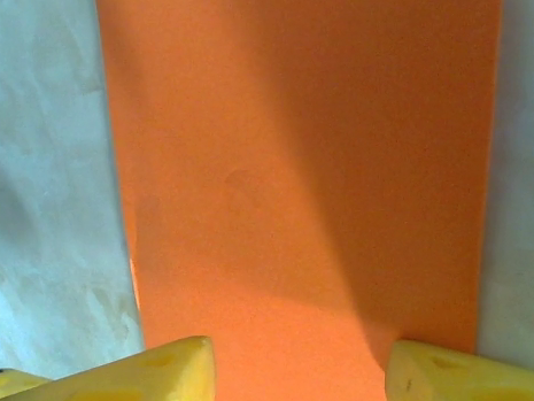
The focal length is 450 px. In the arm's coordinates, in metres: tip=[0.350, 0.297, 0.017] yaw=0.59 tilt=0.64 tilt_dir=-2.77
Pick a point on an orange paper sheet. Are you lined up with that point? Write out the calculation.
Orange paper sheet: at (300, 56)
Spot straight below the gripper: (331, 343)
Gap right in the picture ≈ -0.008 m
Gap up in the picture ≈ 0.060 m
Picture right, in the arm's axes = (cos(yaw), sin(yaw)) = (cos(0.59), sin(0.59)) = (0.831, 0.556)
Picture up, in the arm's axes = (-sin(yaw), cos(yaw)) = (-0.556, 0.831)
Move = gap right × picture right + gap up × picture up = -0.008 × (0.831, 0.556) + 0.060 × (-0.556, 0.831) = (-0.040, 0.045) m
Target = tip + move = (0.350, 0.297) + (-0.040, 0.045) = (0.310, 0.342) m
Distance to move = √((-0.040)² + 0.045²) = 0.060 m
Lined up (within 0.02 m)? 0.060 ≥ 0.02, so no
